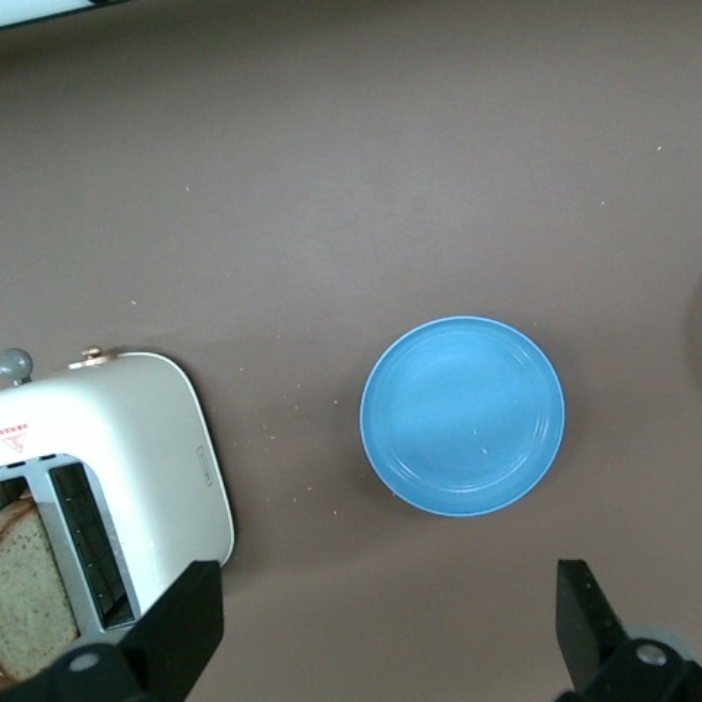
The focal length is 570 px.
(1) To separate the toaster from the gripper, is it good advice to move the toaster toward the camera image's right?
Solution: No.
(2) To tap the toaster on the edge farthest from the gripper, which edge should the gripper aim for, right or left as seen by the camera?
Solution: Left.
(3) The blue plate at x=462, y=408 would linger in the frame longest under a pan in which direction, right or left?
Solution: Right.
